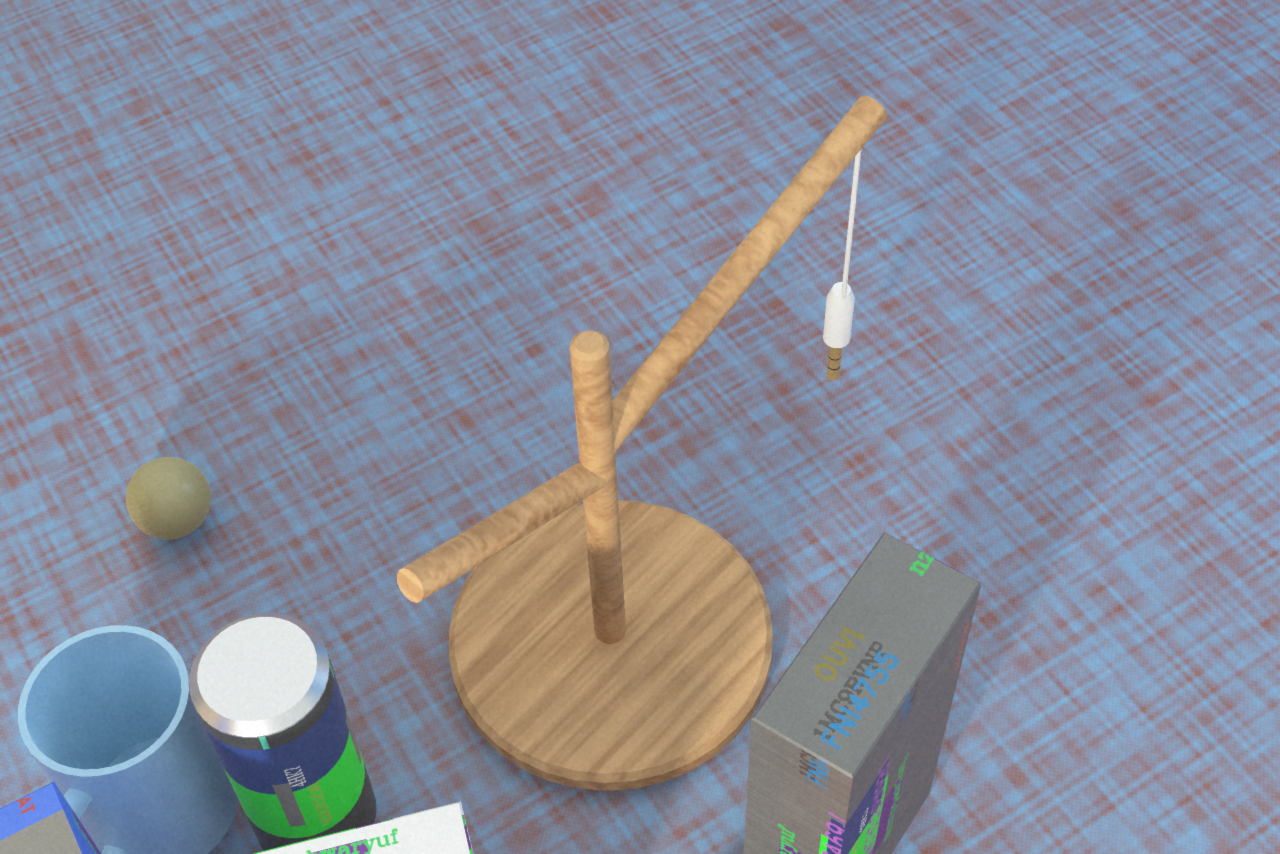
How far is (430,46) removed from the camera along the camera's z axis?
107.7cm

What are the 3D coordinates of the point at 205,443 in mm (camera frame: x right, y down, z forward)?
(-221, 8, 900)

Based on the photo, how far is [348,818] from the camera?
2.417ft

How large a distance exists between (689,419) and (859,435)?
86 mm

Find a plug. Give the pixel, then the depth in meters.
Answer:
[837,327], 0.831 meters

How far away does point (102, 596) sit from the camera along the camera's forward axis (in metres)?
0.85

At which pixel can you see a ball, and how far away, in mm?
[168, 498], 837 mm

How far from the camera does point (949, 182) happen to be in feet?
3.27

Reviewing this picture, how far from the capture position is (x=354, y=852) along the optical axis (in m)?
0.60

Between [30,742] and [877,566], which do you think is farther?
[30,742]

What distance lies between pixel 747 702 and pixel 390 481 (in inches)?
8.59

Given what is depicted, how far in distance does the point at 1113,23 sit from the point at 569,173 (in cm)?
34.9

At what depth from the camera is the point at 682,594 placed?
32.42 inches

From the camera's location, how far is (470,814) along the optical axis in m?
0.78

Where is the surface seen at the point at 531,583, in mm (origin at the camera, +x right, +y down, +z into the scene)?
(-51, 73, 829)

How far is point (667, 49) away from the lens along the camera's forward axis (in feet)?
3.51

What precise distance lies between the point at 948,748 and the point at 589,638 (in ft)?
0.55

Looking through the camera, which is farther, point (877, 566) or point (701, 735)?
point (701, 735)

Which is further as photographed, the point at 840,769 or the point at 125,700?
the point at 125,700
